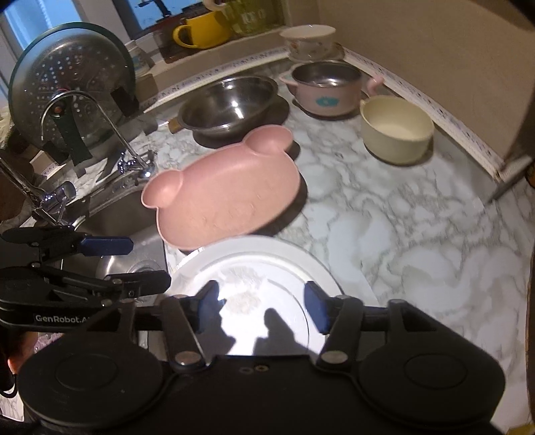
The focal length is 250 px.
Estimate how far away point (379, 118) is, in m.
0.34
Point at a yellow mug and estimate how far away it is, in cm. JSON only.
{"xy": [204, 30], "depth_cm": 39.0}
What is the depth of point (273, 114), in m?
0.44
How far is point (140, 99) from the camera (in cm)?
45.4
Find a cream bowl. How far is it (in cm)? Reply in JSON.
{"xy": [396, 127], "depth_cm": 34.3}
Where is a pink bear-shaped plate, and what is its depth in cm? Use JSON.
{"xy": [220, 197], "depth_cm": 34.5}
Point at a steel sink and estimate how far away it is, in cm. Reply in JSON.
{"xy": [133, 230], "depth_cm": 53.1}
